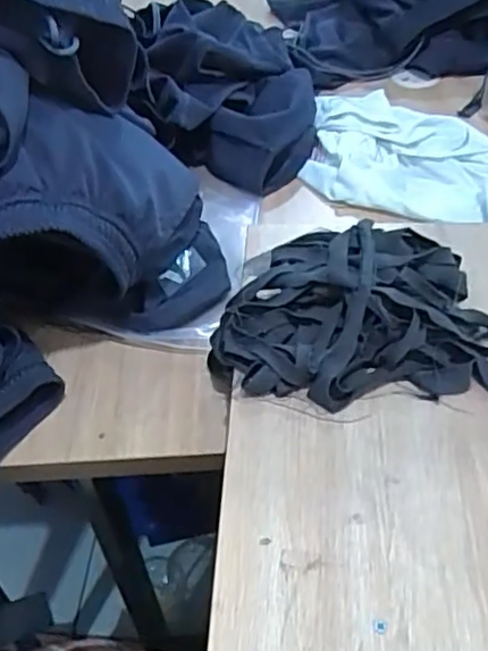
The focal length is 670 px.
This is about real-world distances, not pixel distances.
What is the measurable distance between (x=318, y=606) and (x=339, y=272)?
23.6 centimetres

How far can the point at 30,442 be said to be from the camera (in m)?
0.545

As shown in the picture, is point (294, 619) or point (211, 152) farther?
point (211, 152)

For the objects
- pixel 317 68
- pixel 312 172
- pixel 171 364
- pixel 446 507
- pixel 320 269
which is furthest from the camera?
pixel 317 68

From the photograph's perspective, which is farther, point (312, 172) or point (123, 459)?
point (312, 172)

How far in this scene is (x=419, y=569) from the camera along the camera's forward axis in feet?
1.393

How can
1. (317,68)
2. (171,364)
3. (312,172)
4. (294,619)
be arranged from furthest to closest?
(317,68) > (312,172) > (171,364) > (294,619)

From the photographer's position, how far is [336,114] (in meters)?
0.791

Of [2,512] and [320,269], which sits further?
[2,512]

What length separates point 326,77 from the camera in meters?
0.924

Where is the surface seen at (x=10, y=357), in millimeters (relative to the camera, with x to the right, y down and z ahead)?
(-196, 26, 553)

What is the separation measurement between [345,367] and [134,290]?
0.707ft

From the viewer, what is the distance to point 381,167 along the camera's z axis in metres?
0.740

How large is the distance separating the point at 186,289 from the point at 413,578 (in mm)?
330

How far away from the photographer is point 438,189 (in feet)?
2.421

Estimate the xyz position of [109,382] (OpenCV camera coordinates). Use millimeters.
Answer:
(-118, 49, 584)

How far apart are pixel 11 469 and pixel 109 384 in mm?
105

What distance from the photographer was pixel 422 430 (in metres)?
0.489

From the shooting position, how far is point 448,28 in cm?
88.9

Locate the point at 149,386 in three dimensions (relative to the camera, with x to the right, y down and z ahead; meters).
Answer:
(-0.082, 0.052, 0.574)

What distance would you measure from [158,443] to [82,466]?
6.3 cm

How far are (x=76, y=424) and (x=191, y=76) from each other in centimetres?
47.9

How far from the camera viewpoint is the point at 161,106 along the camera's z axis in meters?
0.777
